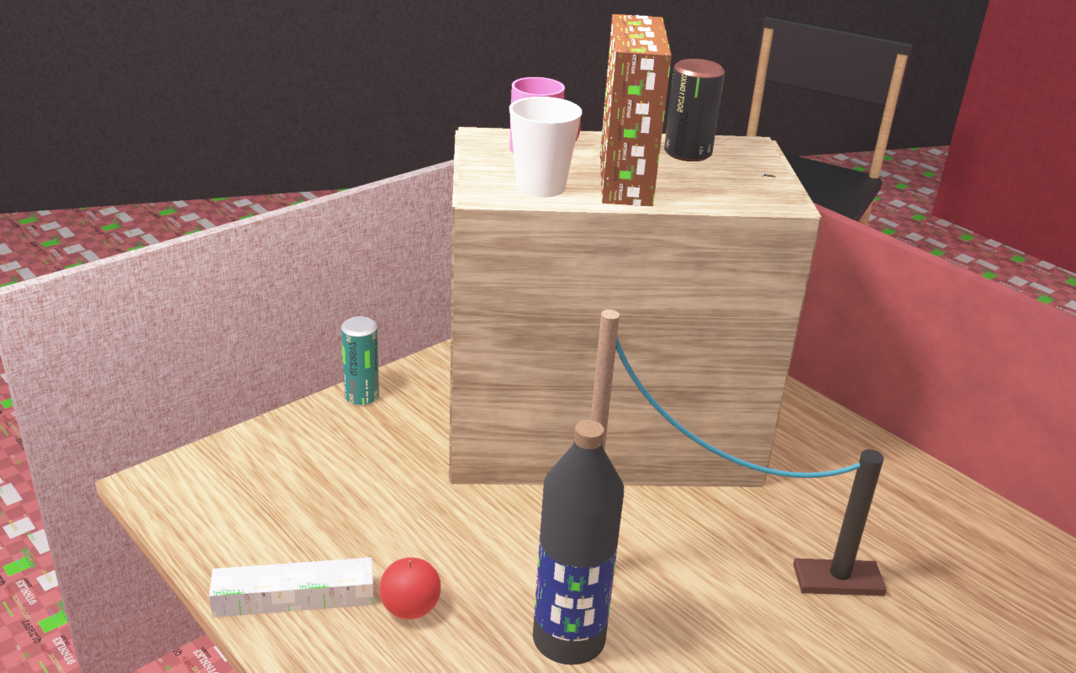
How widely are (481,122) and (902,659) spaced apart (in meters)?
2.995

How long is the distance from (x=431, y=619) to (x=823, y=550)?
53.2 cm

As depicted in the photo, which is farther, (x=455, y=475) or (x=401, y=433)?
(x=401, y=433)

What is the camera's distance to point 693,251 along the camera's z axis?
1.347m

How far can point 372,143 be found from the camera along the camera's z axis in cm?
390.5

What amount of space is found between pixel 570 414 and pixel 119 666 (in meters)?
1.146

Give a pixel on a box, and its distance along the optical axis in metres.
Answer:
(634,109), 1.268 metres

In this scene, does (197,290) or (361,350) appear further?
(197,290)

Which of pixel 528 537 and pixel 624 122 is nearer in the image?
pixel 624 122

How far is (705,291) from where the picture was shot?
1.379 meters

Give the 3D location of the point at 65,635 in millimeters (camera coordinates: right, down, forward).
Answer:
(-935, 592, 2153)

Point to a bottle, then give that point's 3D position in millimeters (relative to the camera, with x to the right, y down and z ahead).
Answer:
(577,550), at (43, 230, 1170)

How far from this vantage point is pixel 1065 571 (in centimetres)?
144.4

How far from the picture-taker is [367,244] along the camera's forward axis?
6.605 feet

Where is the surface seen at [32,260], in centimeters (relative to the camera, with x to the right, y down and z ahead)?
(-158.4, -23.8, 340.4)

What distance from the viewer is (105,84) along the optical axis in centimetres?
353.5

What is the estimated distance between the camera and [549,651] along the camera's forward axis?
1.265 m

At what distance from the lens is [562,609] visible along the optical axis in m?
1.221

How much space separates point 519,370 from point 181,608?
3.475 ft
